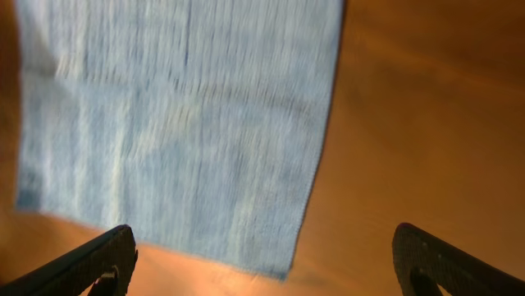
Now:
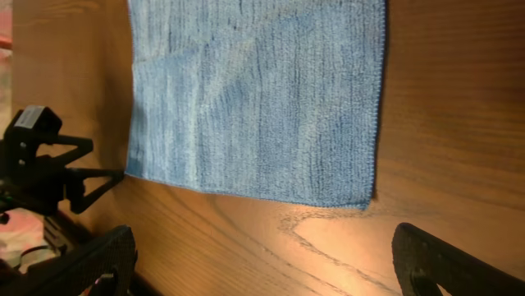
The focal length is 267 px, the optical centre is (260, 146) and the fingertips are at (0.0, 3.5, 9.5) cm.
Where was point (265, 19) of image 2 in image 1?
[213, 91]
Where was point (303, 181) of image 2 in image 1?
[235, 248]
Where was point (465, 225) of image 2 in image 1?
out of view
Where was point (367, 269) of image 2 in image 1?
out of view
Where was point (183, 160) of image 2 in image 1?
[100, 203]
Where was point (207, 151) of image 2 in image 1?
[134, 202]
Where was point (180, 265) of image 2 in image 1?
out of view
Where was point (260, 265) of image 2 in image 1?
out of view
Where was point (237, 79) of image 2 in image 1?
[175, 141]
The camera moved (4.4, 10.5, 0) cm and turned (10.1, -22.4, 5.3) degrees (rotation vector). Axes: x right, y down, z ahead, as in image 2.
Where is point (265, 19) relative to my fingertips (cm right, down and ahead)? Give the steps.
Same point in image 1: (213, 91)
Lens distortion: small
Without the rotation = (213, 91) rotated by (-10.1, 22.4, -5.3) degrees = (316, 139)
Shift in y = 139 − 19 = 120 px
Pixels from centre = 139 − 146 = -7 px
Depth = (focal length × move down − pixels from centre × move ahead) / shift = (267 × 10.5 − (-7) × 0) / 120 = (2803.5 − 0) / 120 = 2803.5 / 120 = 23.4 cm
Right of the camera = (x − centre x) × depth / focal length = (265 − 260) × 23.4 / 267 = 0.4 cm
Down from the camera = (y − centre y) × depth / focal length = (19 − 146) × 23.4 / 267 = -11.1 cm
Offset = (right, down, depth) − fingertips = (0.4, -11.1, 23.4) − (0.0, 3.5, 9.5) = (0.4, -14.6, 13.9) cm
Is that point where the fingertips would close? no
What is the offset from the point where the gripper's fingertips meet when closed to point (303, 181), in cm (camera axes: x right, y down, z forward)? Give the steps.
Same point in image 1: (235, 248)
Lens distortion: small
Without the rotation = (235, 248) rotated by (-10.1, 22.4, -5.3) degrees = (358, 311)
Shift in y = 311 − 181 = 130 px
Pixels from centre = 311 − 146 = 165 px
Depth = (focal length × move down − pixels from centre × move ahead) / shift = (267 × 10.5 − 165 × 0) / 130 = (2803.5 − 0) / 130 = 2803.5 / 130 = 21.6 cm
Right of the camera = (x − centre x) × depth / focal length = (303 − 260) × 21.6 / 267 = 3.5 cm
Down from the camera = (y − centre y) × depth / focal length = (181 − 146) × 21.6 / 267 = 2.8 cm
Offset = (right, down, depth) − fingertips = (3.5, 2.8, 21.6) − (0.0, 3.5, 9.5) = (3.5, -0.7, 12.1) cm
Is that point where the fingertips would close? no
